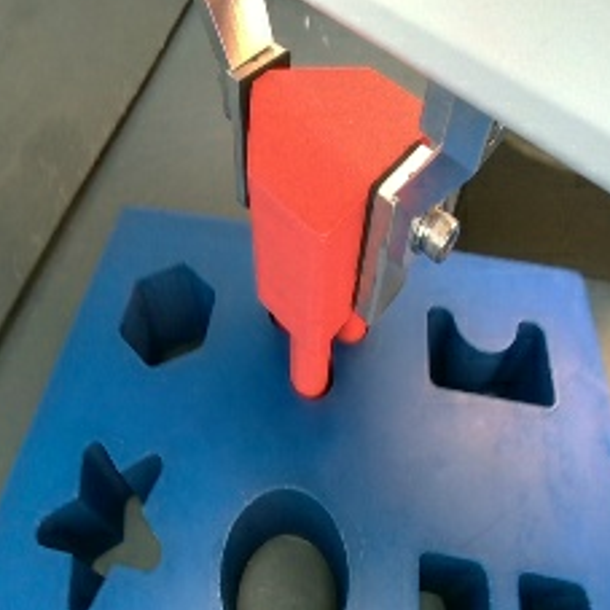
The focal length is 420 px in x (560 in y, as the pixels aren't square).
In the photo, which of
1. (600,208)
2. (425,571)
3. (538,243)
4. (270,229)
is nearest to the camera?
(270,229)

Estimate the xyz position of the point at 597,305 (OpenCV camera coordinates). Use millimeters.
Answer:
(175, 0, 257)

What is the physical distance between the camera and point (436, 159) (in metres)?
0.10

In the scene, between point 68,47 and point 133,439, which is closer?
point 133,439

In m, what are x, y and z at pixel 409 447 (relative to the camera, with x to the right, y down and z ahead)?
(0.040, 0.041, 0.160)

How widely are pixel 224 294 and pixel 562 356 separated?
0.15 metres

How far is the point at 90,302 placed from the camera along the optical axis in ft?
0.62

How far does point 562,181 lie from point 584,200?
17mm

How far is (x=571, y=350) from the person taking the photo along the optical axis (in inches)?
7.16

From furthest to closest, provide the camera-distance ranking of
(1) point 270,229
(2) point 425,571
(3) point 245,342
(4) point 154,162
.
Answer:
(4) point 154,162
(3) point 245,342
(2) point 425,571
(1) point 270,229

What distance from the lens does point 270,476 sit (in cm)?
15.4

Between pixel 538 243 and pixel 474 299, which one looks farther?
pixel 538 243

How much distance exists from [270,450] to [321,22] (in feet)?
1.13

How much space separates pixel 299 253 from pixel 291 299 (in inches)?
0.75

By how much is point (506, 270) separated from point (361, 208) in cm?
11.7

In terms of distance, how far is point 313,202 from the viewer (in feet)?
0.38

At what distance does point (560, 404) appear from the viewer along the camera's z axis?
17.0cm

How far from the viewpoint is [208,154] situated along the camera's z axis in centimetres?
31.5

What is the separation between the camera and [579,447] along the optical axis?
0.531 feet

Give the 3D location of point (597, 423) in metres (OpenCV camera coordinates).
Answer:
(0.114, 0.035, 0.167)

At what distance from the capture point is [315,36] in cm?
39.1

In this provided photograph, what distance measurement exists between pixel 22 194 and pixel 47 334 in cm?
7.9

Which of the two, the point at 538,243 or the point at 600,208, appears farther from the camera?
the point at 538,243
